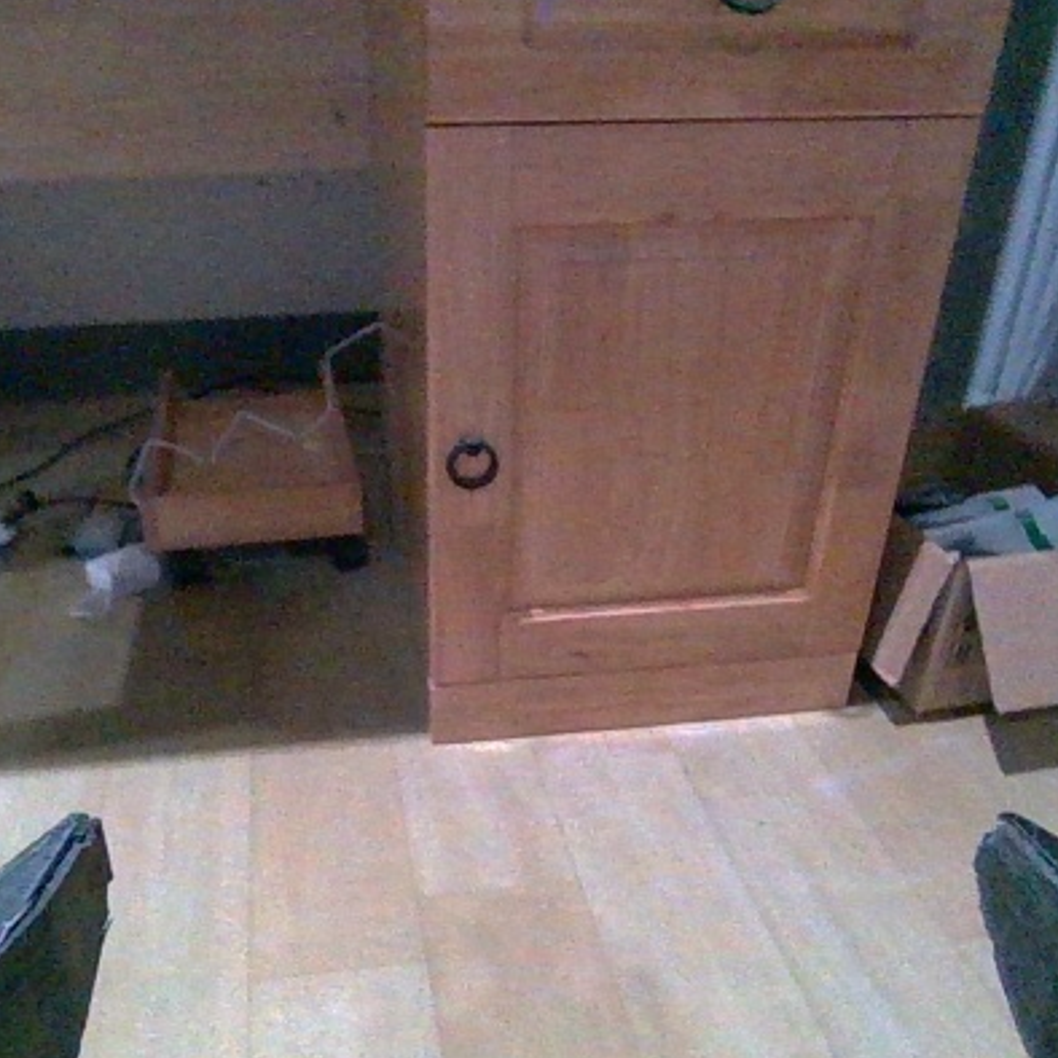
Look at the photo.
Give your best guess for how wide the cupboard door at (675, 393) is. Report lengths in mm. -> Something like 404 mm.
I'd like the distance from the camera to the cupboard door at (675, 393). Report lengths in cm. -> I'd estimate 86.4 cm.
